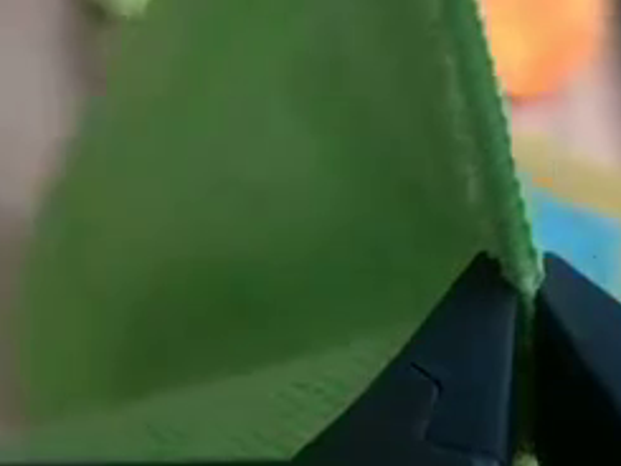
Q1. So is the point at 475,386 further from the camera than 47 mm, would you say? Reply YES or NO.
A1. YES.

Q2. Could you estimate how far the point at 472,365 is from the camera?
A2. 73 mm.

Q3. Roughly how far is the point at 475,386 from the point at 29,1 in the actual scene?
A3. Around 440 mm, point to point.

Q4. Does the point at 29,1 appear closer to the camera than the point at 394,431 in this picture? Reply YES or NO.
A4. NO.

Q5. I'd like the distance from the camera to the point at 576,221.
A5. Approximately 535 mm.

Q6. Tell me which of the point at 24,115 and the point at 536,165 sits nearer to the lens.
A6. The point at 24,115 is closer.

